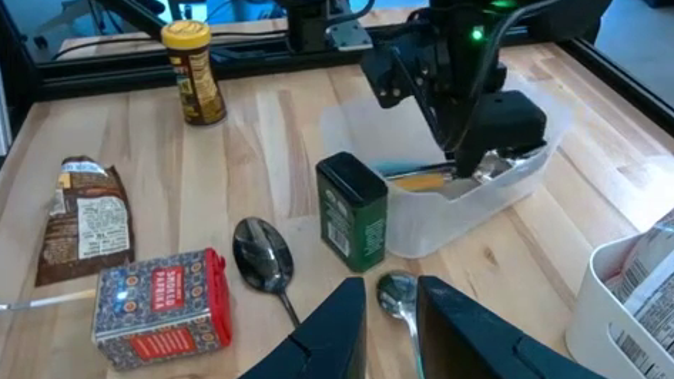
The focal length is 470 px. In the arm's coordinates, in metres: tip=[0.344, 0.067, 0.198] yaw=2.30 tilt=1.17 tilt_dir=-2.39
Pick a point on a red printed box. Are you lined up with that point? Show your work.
Red printed box: at (158, 309)
Where the gripper would land if lowered vertically: below the picture
Error right in the picture: about -0.151 m
Error up in the picture: about 0.116 m
Picture right, in the arm's axes = (cos(yaw), sin(yaw)) = (cos(2.30), sin(2.30)) = (-0.666, 0.746)
Picture up, in the arm's axes = (-sin(yaw), cos(yaw)) = (-0.746, -0.666)
Move = error right * picture right + error up * picture up = -0.151 * (-0.666, 0.746) + 0.116 * (-0.746, -0.666) = (0.014, -0.190) m
Target = tip + move = (0.344, 0.067) + (0.014, -0.190) = (0.358, -0.123) m
Distance to move = sqrt(0.014^2 + (-0.190)^2) = 0.191 m
Lined up (within 0.02 m)? 0.191 >= 0.02, so no
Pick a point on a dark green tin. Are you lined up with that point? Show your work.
Dark green tin: at (352, 214)
Where the gripper would land if lowered vertically: below the picture
Error right in the picture: about -0.022 m
Error up in the picture: about 0.181 m
Picture right, in the arm's axes = (cos(yaw), sin(yaw)) = (cos(2.30), sin(2.30)) = (-0.666, 0.746)
Picture up, in the arm's axes = (-sin(yaw), cos(yaw)) = (-0.746, -0.666)
Move = error right * picture right + error up * picture up = -0.022 * (-0.666, 0.746) + 0.181 * (-0.746, -0.666) = (-0.120, -0.137) m
Target = tip + move = (0.344, 0.067) + (-0.120, -0.137) = (0.224, -0.070) m
Distance to move = sqrt((-0.120)^2 + (-0.137)^2) = 0.182 m
Lined up (within 0.02 m)? 0.182 >= 0.02, so no
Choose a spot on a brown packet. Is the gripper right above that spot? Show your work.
Brown packet: at (80, 225)
Where the gripper would land if lowered vertically: below the picture
Error right in the picture: about -0.263 m
Error up in the picture: about 0.224 m
Picture right, in the arm's axes = (cos(yaw), sin(yaw)) = (cos(2.30), sin(2.30)) = (-0.666, 0.746)
Picture up, in the arm's axes = (-sin(yaw), cos(yaw)) = (-0.746, -0.666)
Move = error right * picture right + error up * picture up = -0.263 * (-0.666, 0.746) + 0.224 * (-0.746, -0.666) = (0.008, -0.345) m
Target = tip + move = (0.344, 0.067) + (0.008, -0.345) = (0.352, -0.278) m
Distance to move = sqrt(0.008^2 + (-0.345)^2) = 0.345 m
Lined up (within 0.02 m)? 0.345 >= 0.02, so no
